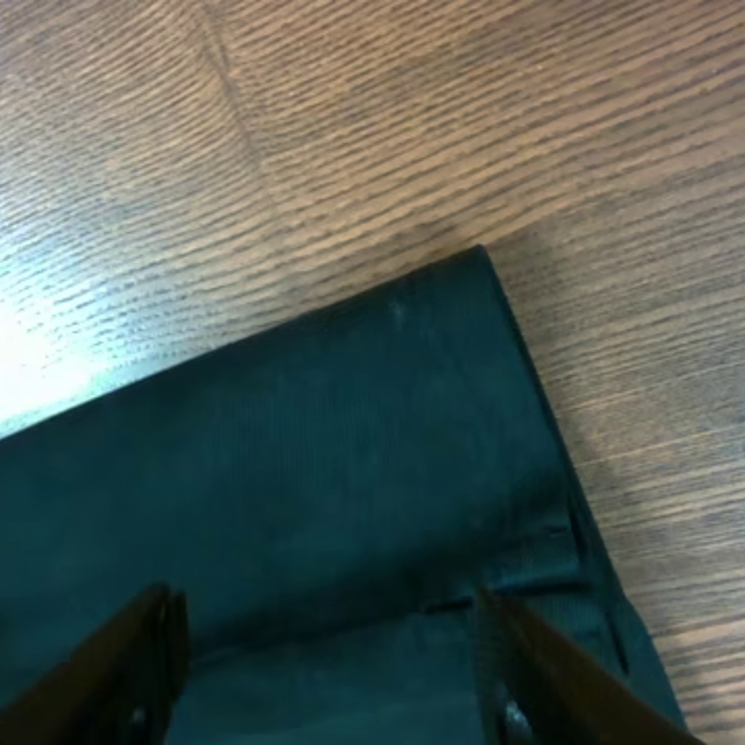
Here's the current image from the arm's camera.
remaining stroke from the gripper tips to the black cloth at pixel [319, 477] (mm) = 93
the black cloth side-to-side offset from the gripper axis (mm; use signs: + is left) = 3
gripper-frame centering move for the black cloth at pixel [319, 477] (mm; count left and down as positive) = [3, 38]
